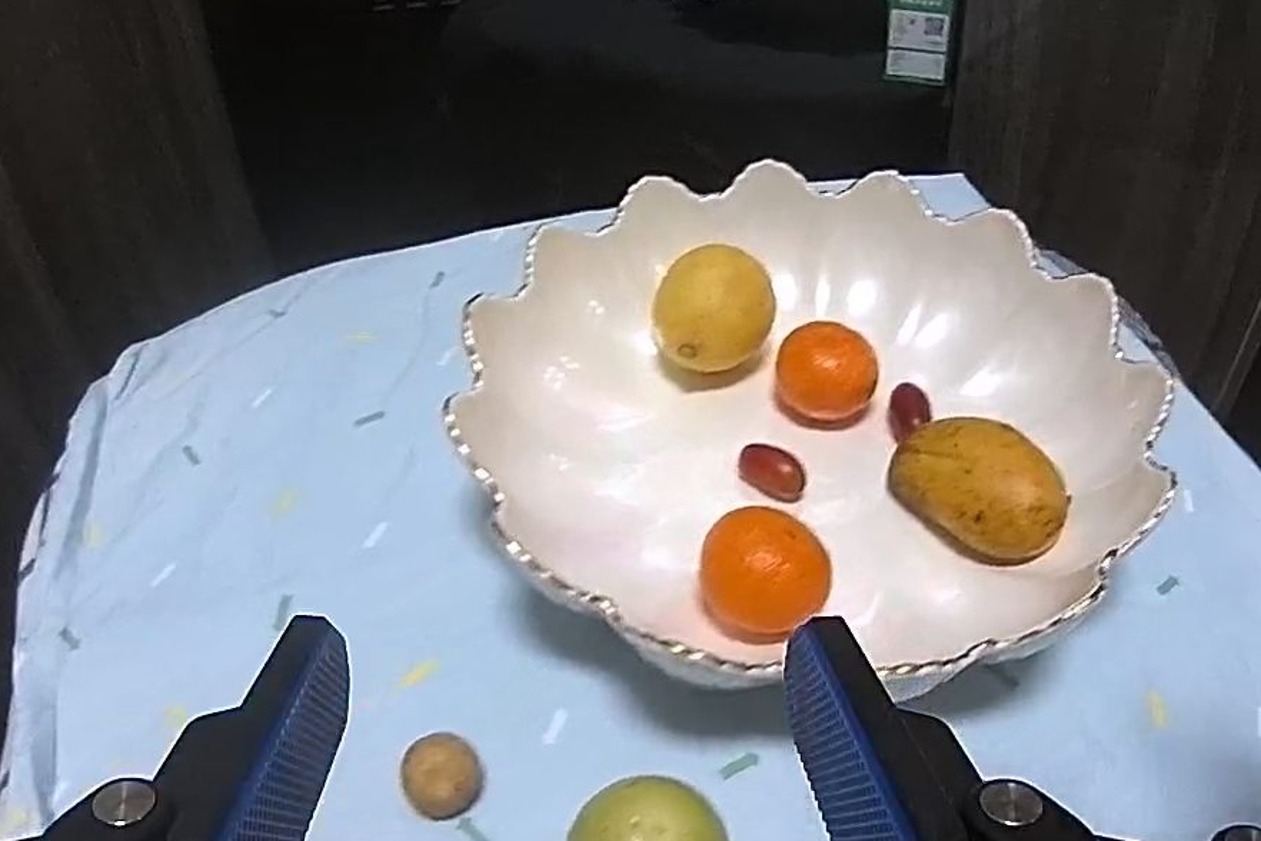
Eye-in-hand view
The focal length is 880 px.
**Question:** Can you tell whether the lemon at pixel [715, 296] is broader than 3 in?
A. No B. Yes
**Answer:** A

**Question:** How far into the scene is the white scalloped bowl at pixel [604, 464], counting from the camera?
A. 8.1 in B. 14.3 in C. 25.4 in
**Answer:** B

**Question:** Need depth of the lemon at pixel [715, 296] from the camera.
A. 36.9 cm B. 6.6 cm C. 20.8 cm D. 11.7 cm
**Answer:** A

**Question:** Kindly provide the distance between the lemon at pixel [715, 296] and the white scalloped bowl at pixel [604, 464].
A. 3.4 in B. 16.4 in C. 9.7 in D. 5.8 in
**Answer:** A

